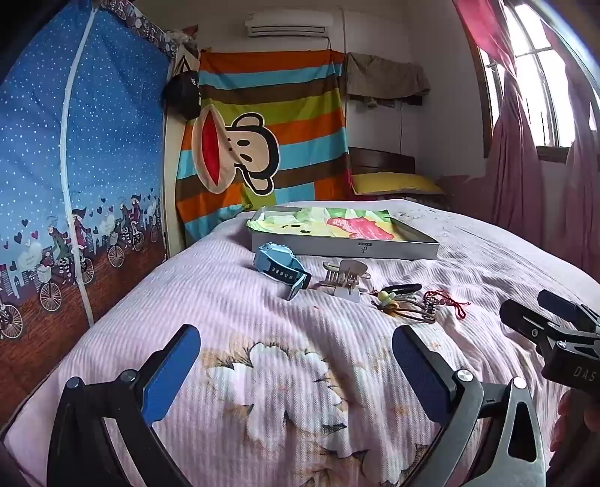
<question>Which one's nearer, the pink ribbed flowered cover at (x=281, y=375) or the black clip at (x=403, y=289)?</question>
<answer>the pink ribbed flowered cover</answer>
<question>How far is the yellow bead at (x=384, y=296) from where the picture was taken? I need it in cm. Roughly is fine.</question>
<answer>23 cm</answer>
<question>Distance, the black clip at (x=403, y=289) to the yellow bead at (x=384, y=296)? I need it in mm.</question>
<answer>46 mm</answer>
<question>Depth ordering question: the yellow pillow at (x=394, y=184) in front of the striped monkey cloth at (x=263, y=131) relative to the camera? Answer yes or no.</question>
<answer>yes</answer>
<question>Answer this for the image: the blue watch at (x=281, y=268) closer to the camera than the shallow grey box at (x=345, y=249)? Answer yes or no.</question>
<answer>yes</answer>
